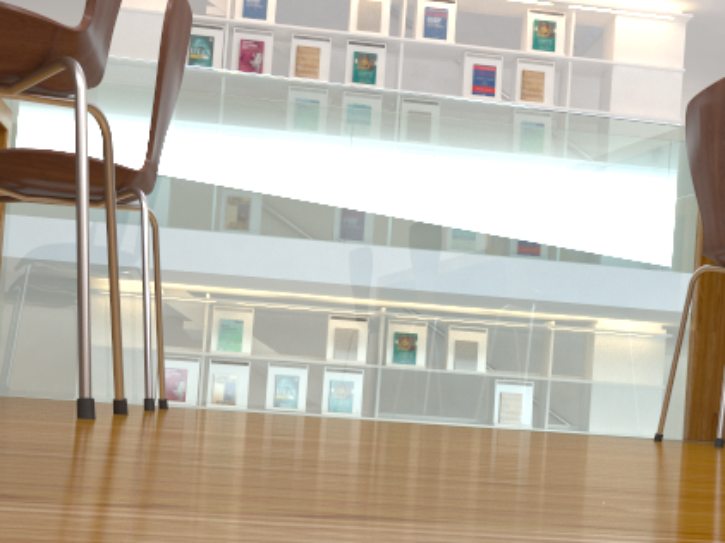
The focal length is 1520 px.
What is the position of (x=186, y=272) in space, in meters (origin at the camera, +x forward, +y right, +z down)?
(3.48, -0.39, 0.00)

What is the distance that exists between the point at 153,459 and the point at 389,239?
2.88 m

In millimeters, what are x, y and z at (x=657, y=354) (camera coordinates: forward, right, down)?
(3642, 713, 200)

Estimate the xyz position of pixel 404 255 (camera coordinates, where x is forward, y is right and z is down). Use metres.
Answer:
(3.56, 0.10, -0.04)

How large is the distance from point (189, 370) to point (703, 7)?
713 centimetres

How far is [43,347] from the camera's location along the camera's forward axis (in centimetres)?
342

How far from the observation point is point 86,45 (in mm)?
1655

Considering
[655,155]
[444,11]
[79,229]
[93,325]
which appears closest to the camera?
[79,229]

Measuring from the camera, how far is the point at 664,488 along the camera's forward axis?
2.37 feet

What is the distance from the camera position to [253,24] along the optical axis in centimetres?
967

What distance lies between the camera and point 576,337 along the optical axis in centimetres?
361

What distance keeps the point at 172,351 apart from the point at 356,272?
1.49 feet

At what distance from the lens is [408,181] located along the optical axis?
11.7ft

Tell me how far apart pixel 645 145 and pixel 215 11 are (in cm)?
674

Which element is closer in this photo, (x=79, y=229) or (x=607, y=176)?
(x=79, y=229)

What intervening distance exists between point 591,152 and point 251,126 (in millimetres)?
809

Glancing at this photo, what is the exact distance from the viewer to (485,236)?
3598mm

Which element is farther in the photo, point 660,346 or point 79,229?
point 660,346

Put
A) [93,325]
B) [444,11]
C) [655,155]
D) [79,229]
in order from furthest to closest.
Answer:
1. [444,11]
2. [655,155]
3. [93,325]
4. [79,229]

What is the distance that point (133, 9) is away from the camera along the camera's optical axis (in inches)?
378

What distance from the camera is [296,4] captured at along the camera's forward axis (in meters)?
12.0

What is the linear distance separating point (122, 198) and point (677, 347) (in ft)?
3.79

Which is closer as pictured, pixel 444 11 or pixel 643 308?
pixel 643 308
